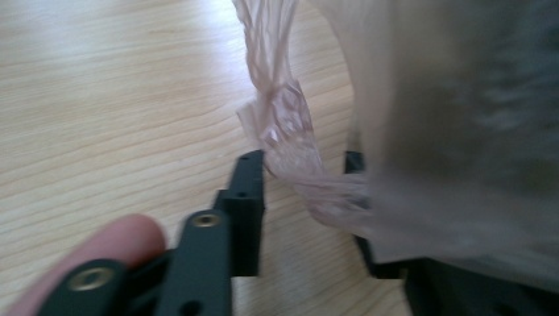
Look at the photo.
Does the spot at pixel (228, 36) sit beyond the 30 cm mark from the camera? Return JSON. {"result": false}
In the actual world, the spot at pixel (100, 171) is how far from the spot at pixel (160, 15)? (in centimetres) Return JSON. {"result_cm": 14.9}
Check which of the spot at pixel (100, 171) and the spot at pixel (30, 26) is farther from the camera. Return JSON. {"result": "spot at pixel (30, 26)"}
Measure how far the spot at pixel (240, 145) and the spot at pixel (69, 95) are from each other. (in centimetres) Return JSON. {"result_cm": 11.5}
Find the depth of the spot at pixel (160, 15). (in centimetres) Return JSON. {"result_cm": 22.5}
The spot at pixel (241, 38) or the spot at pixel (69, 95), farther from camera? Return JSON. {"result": "spot at pixel (241, 38)"}
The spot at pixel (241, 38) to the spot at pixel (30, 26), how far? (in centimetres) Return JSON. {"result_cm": 16.4}
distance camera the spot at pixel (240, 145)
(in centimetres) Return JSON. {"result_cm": 14.2}
